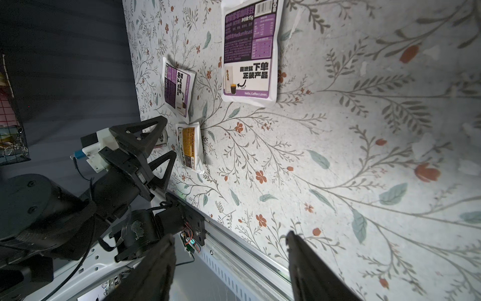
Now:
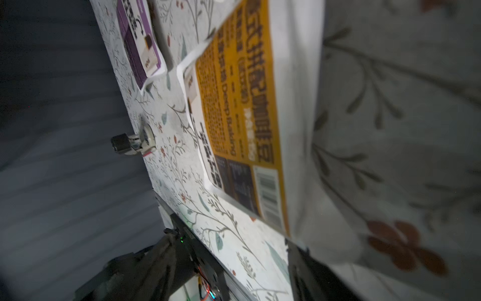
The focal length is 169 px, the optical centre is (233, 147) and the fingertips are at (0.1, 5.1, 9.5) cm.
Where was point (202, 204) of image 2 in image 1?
[198, 178]
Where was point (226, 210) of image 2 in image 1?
[213, 178]
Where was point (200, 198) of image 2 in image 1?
[198, 175]
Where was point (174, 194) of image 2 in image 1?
[174, 176]
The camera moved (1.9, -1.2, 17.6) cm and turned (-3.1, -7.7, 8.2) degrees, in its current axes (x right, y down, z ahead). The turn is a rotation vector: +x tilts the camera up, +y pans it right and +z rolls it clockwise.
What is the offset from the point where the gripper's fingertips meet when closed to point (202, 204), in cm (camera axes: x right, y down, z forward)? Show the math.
Match in image 1: (198, 178)
Lens distortion: small
Corrected for the turn = (198, 178) rotated by (3.1, 7.7, -8.2) degrees = (225, 171)
Parallax in y = 171 − 204 = -33 px
Pixels from centre = 171 − 147 = 24 px
Depth = (focal length × move down − pixels from centre × move ahead) / parallax = (169 × (-1.2) − 24 × 17.6) / (-33) = (-202.8 − 422.4) / (-33) = -625.2 / (-33) = 18.9 cm
Right of the camera ≈ -3.4 cm
Down from the camera ≈ 5.9 cm
Offset = (right, down, depth) − fingertips = (-3.4, 5.9, 18.9) − (0.1, 5.1, 9.5) = (-3.5, 0.8, 9.4) cm
Between the fingers? no
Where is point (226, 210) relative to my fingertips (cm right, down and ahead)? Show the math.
Match in image 1: (213, 178)
Lens distortion: small
Corrected for the turn = (213, 178) rotated by (3.1, 7.7, -8.2) degrees = (240, 169)
Parallax in y = 169 − 210 = -41 px
Pixels from centre = 169 − 147 = 22 px
Depth = (focal length × move down − pixels from centre × move ahead) / parallax = (169 × (-1.2) − 22 × 17.6) / (-41) = (-202.8 − 387.2) / (-41) = -590 / (-41) = 14.4 cm
Right of the camera ≈ -0.6 cm
Down from the camera ≈ 5.0 cm
Offset = (right, down, depth) − fingertips = (-0.6, 5.0, 14.4) − (0.1, 5.1, 9.5) = (-0.7, -0.1, 4.9) cm
Between the fingers? no
